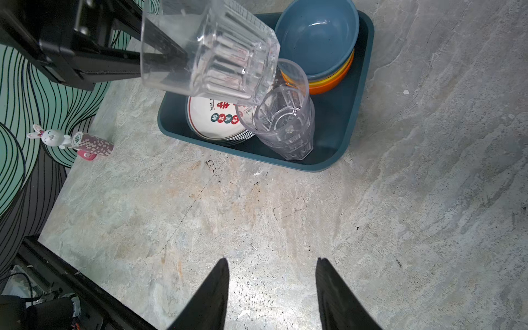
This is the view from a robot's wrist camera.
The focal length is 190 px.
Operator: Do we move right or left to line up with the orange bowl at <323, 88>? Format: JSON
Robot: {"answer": "right"}
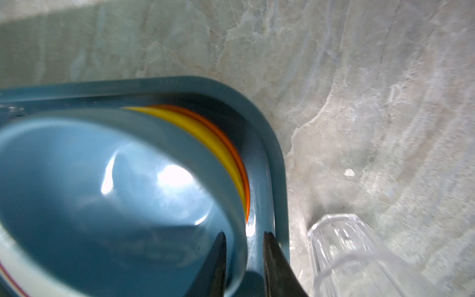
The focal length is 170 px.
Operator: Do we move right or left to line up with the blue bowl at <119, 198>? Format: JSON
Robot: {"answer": "left"}
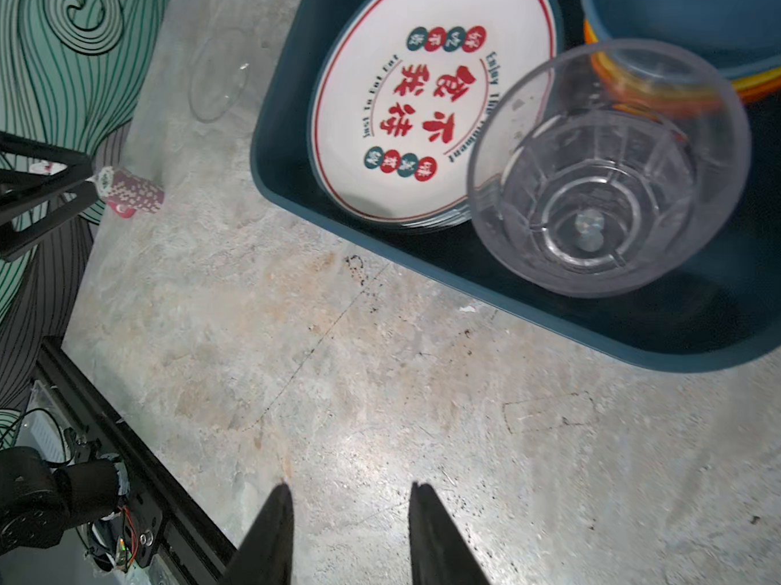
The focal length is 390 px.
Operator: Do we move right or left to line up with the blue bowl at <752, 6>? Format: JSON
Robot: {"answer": "right"}
